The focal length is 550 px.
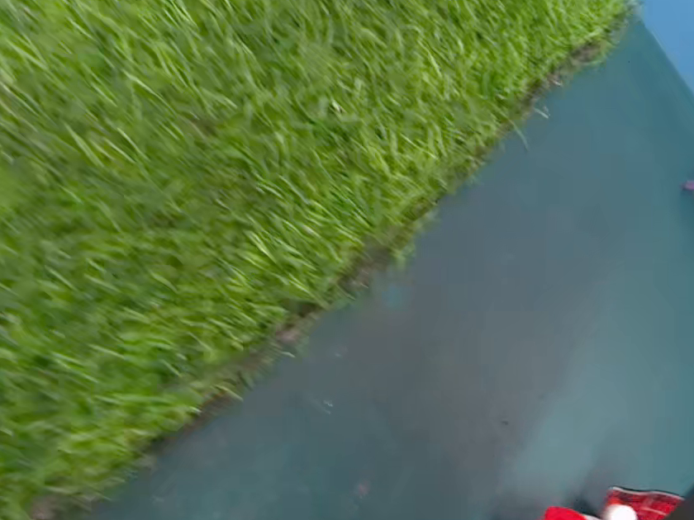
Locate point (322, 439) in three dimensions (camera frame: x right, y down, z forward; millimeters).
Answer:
(-8, 62, 198)

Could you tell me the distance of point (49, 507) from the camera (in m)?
0.159

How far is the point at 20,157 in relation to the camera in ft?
0.627

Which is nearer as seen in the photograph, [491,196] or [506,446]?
[506,446]

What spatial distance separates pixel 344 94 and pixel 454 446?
144mm

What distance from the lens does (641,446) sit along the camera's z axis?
0.255 metres

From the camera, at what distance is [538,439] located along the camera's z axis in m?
0.233

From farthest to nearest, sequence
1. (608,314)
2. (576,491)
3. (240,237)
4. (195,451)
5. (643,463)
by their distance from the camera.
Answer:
(608,314) > (643,463) > (576,491) > (240,237) > (195,451)

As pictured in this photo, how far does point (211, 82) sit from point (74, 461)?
0.131 metres

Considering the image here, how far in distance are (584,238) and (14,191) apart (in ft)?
0.814

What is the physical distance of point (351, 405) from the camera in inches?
8.12

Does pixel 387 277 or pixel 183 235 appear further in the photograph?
pixel 387 277

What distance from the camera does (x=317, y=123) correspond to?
23.7 cm

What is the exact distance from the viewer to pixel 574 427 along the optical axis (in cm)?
24.4

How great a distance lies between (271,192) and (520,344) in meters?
0.126

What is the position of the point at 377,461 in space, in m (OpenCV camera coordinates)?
(0.012, 0.072, 0.202)

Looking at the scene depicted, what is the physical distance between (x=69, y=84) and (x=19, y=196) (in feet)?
0.133

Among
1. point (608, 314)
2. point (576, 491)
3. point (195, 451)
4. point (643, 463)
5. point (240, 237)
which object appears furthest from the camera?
point (608, 314)

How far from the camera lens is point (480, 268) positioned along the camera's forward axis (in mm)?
255

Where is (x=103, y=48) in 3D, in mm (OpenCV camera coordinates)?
(-78, -63, 214)

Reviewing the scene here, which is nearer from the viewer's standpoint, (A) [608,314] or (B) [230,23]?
(B) [230,23]

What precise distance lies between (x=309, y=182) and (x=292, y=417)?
0.084 metres

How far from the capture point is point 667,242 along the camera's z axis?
32.2cm
